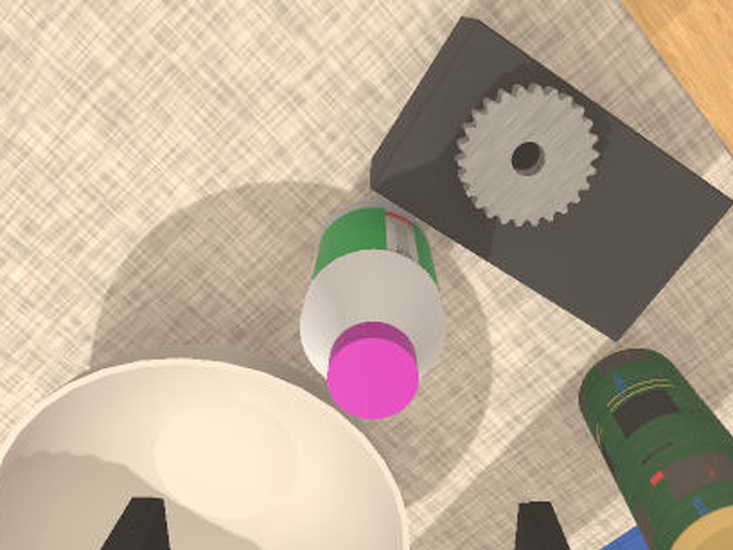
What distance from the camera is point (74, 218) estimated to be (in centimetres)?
35.2

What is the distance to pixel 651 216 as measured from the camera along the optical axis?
0.289m

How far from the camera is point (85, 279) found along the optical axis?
14.27 inches

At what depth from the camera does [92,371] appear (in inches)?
12.02

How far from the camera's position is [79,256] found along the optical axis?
35.8 centimetres

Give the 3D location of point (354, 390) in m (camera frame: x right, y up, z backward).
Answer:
(-0.004, -0.038, -0.238)

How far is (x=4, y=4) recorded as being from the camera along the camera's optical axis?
0.320 m

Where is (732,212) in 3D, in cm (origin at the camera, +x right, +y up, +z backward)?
(17.4, 2.9, -34.7)

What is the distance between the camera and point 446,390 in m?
0.382

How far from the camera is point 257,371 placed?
0.298 metres
